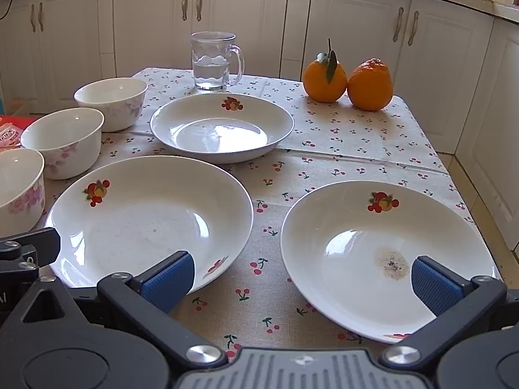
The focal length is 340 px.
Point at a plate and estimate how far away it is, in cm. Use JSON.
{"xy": [132, 212], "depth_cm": 28.6}
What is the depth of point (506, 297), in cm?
7.8
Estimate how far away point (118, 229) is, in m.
0.265
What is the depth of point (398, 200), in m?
0.328
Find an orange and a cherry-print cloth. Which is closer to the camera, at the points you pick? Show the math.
Orange: pixel (369, 83), depth ~ 55.2 cm
Cherry-print cloth: pixel (251, 306), depth ~ 23.2 cm
Depths: 23.2 < 55.2
Answer: cherry-print cloth
